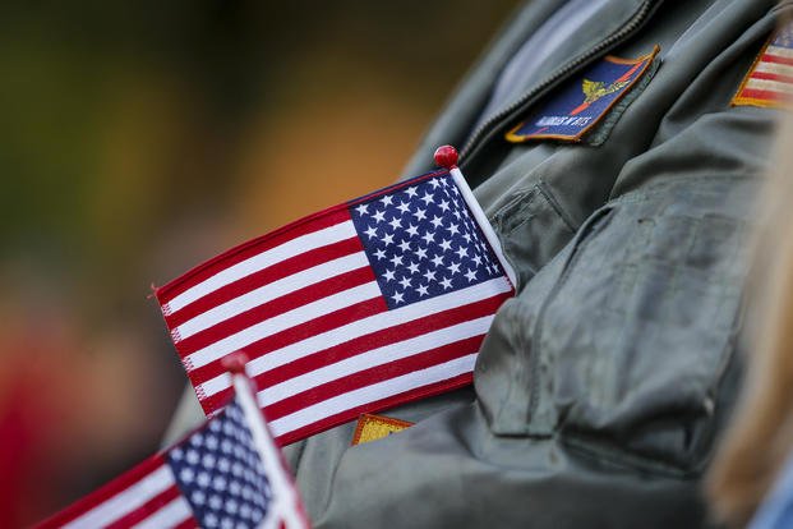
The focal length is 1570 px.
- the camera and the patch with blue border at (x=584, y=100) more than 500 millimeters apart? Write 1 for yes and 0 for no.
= 1
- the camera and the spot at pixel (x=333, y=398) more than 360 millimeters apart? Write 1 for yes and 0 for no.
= 1
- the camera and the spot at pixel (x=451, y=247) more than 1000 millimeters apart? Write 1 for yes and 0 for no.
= 0
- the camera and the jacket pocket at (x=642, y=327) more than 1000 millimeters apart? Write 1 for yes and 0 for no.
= 0
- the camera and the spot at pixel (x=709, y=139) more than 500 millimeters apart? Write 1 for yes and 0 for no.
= 1
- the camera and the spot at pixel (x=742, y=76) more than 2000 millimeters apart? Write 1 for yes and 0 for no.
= 0
